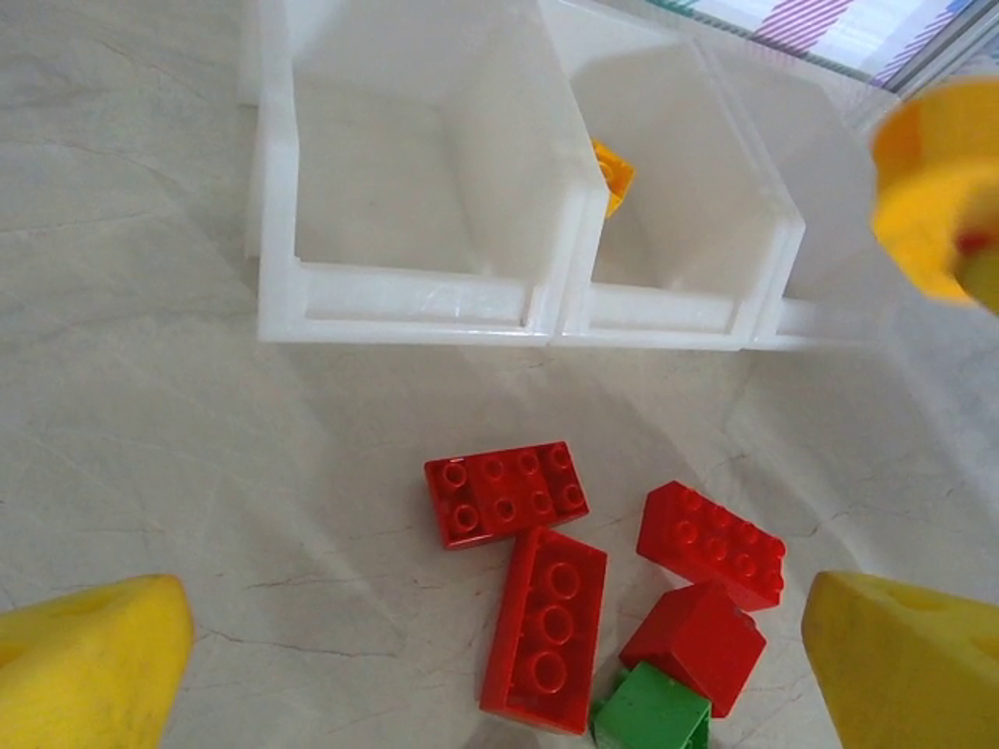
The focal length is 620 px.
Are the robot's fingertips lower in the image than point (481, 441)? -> yes
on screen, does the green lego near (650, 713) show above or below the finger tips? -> below
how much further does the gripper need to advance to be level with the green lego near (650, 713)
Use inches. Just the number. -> 2.8
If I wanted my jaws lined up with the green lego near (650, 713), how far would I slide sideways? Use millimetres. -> right 56
